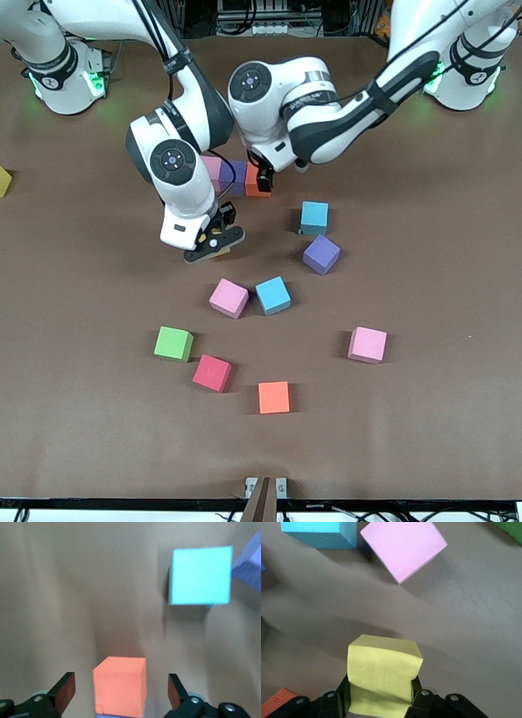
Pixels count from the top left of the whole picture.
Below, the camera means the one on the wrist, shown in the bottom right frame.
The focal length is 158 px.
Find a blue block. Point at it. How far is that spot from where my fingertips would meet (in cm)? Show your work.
Where the fingertips would meet: pixel (382, 677), depth ≈ 16.4 cm
Blue block: pixel (318, 531), depth ≈ 15.5 cm
Forward = object depth − fingertip depth = 15.5 − 16.4 = -0.9 cm
Right of the fingertips ≈ -6.3 cm
Down from the fingertips ≈ -14.8 cm
Distance = √(forward² + right² + down²) = √((-0.9)² + (-6.3)² + (-14.8)²) = 16.1 cm
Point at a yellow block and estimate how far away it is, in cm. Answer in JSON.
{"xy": [382, 677], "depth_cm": 13.0}
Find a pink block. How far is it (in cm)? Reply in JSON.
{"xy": [404, 548], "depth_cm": 15.3}
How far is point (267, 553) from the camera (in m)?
0.221
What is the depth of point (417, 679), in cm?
13.6
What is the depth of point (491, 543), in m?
0.202
